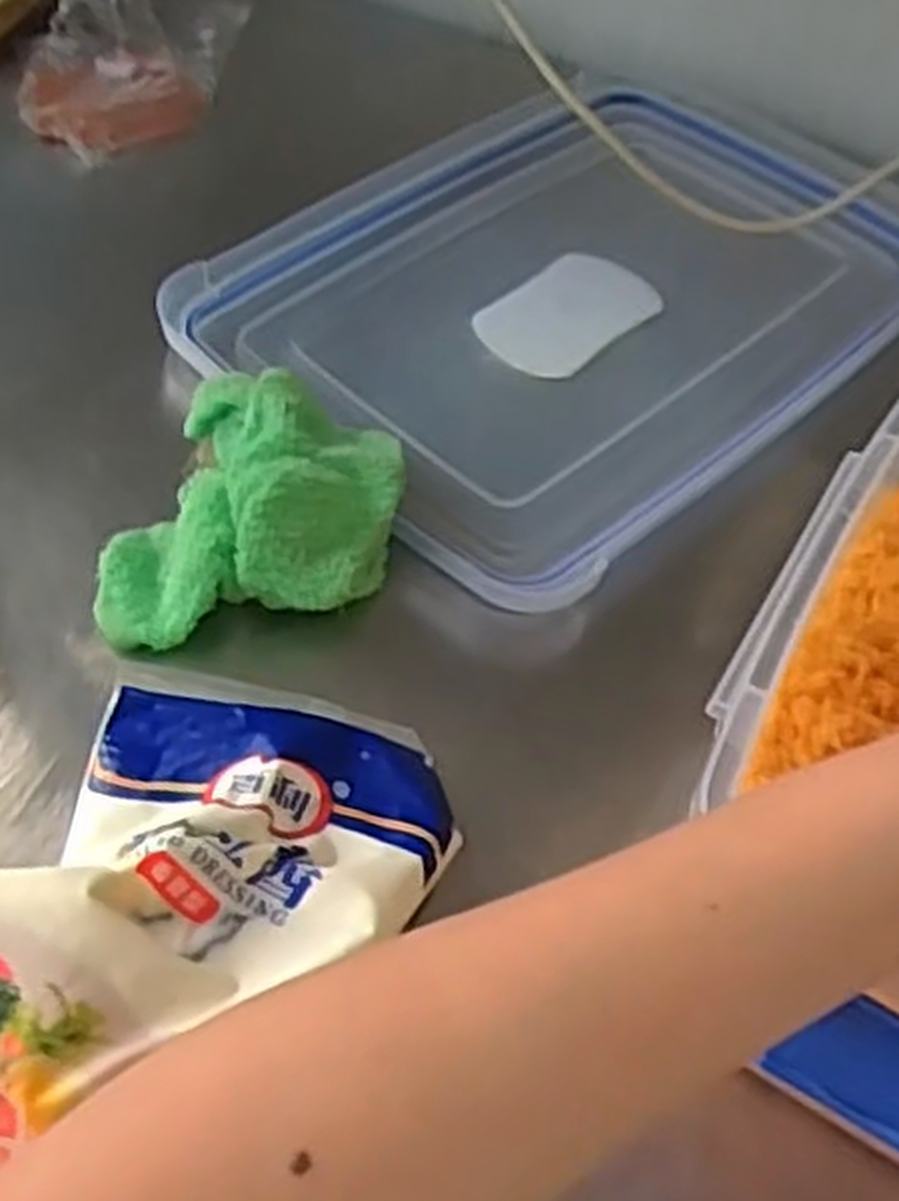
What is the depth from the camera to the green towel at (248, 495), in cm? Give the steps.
Opposite edges: (101, 549), (389, 549)
Actual span across the view ~ 11.1 cm
Span in the image = 389 - 101 = 288 px
Focal length ~ 1220 px
Depth = focal length * actual span / span in the image = 1220 * 11.1 / 288 = 47.0 cm
